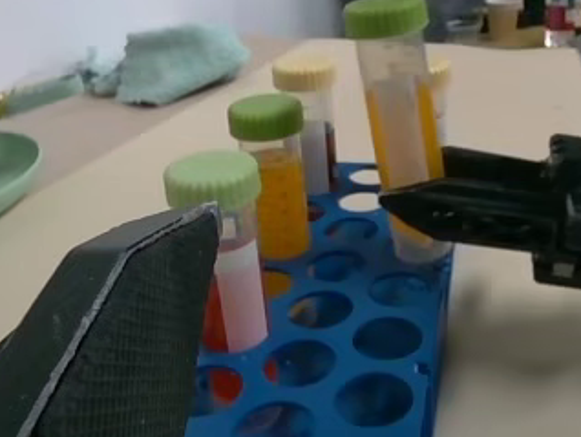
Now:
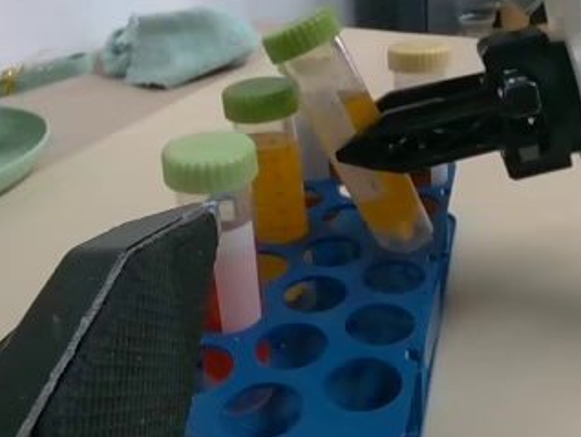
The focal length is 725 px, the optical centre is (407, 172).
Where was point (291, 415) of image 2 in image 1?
[302, 434]
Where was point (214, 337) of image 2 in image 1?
[221, 356]
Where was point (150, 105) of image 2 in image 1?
[142, 123]
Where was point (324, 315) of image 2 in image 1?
[331, 331]
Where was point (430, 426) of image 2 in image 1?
out of view
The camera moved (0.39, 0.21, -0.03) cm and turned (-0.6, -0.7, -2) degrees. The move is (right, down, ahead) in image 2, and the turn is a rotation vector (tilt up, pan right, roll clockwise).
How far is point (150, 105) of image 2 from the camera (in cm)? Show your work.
Same point in image 1: (142, 123)
Lens distortion: small
Corrected for the turn = (142, 123) rotated by (0.6, 0.7, 2) degrees = (154, 107)
Parallax in x = 154 - 150 = 4 px, too small to triangulate
Estimated depth: about 69.0 cm
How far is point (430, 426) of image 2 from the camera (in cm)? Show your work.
Same point in image 1: out of view, so can't triangulate
Estimated depth: about 29.9 cm
